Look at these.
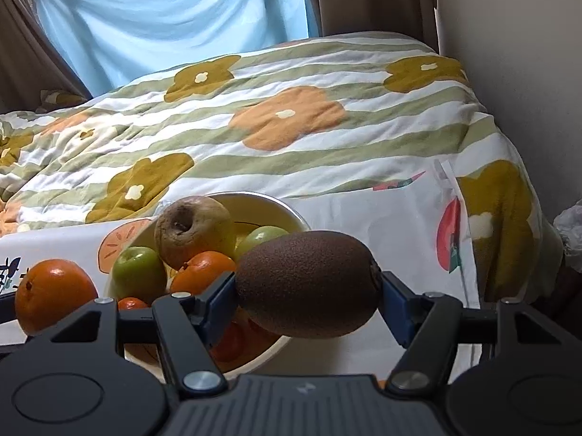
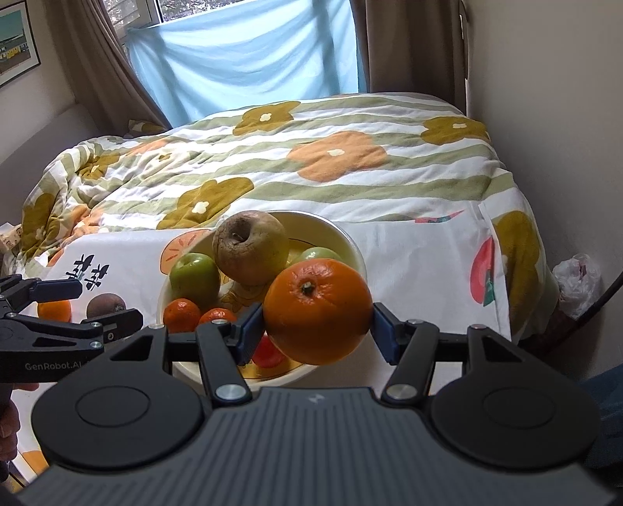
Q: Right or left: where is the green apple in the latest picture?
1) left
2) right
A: 1)
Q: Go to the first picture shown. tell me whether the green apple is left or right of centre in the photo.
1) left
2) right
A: 1)
